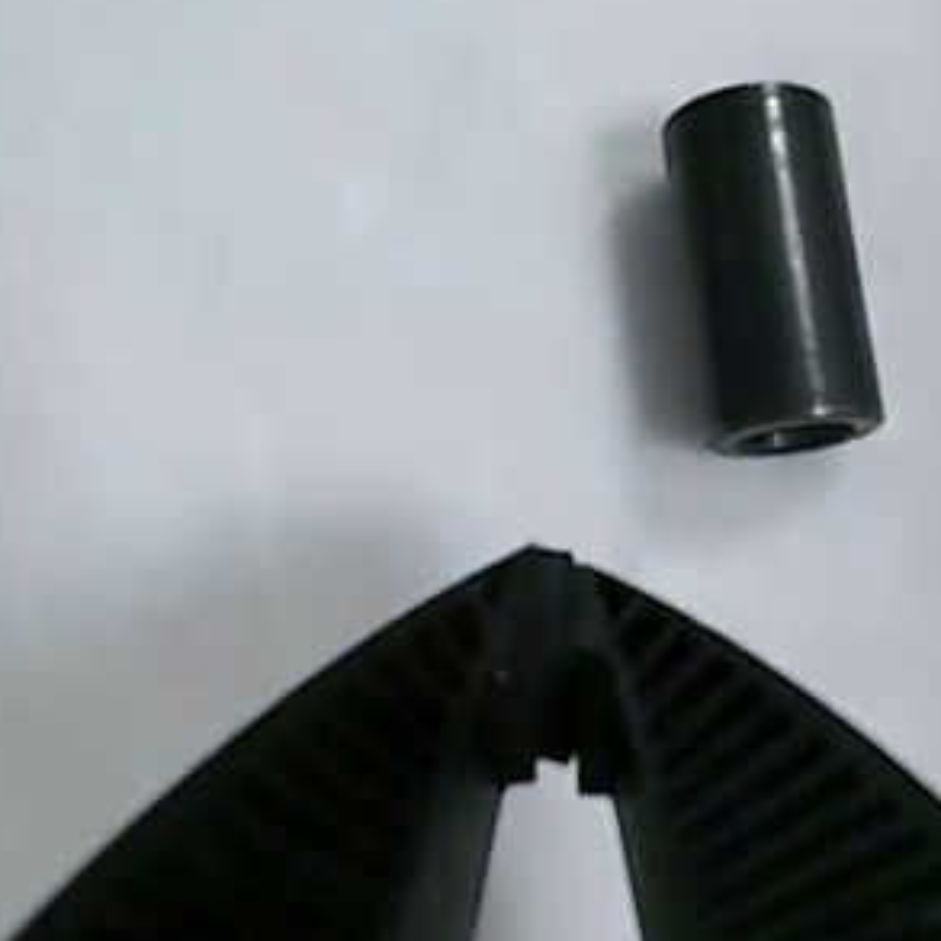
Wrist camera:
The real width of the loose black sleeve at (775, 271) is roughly 1.7 cm.
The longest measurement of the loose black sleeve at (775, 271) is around 4.0 cm.
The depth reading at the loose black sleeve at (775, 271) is 14.9 cm.
